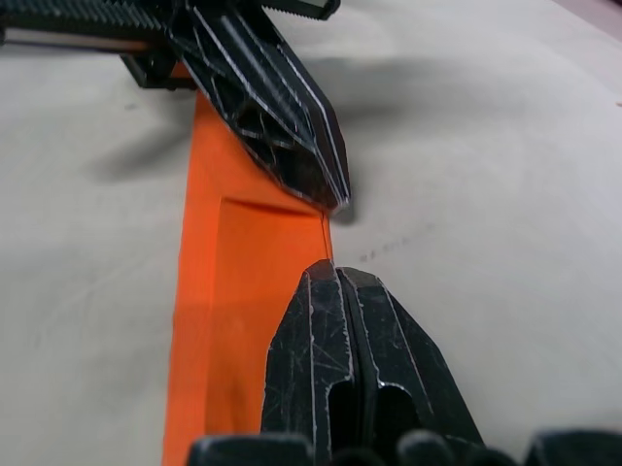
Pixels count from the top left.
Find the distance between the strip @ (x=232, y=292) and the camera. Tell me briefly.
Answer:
The depth is 9.7 cm.
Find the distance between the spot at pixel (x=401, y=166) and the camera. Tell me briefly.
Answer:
The depth is 12.6 cm.
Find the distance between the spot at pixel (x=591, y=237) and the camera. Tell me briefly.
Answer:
The depth is 11.4 cm.
